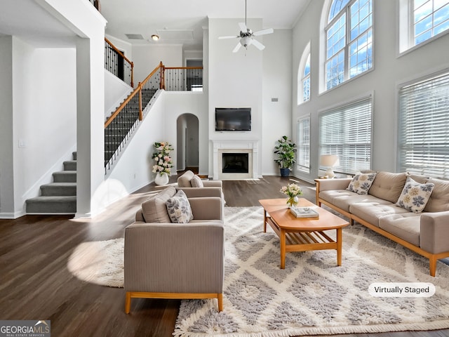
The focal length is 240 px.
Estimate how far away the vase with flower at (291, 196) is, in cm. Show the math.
Edge pixels: (285, 185), (295, 205)
Physical span ≈ 28.0 cm
Apparent span = √((295 − 285)² + (205 − 185)²) = 22 px
Distance from the camera = focal length × physical span ÷ apparent span = 240 × 28.0 ÷ 22 = 305.5 cm
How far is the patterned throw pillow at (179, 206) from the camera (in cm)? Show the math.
Edge pixels: (177, 190), (185, 223)
Physical span ≈ 29.0 cm
Apparent span = √((185 − 177)² + (223 − 190)²) = 34 px
Distance from the camera = focal length × physical span ÷ apparent span = 240 × 29.0 ÷ 34 = 204.7 cm
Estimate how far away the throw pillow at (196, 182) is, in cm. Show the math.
Edge pixels: (190, 182), (202, 182)
Physical span ≈ 17.6 cm
Apparent span = 202 − 190 = 12 px
Distance from the camera = focal length × physical span ÷ apparent span = 240 × 17.6 ÷ 12 = 352.0 cm
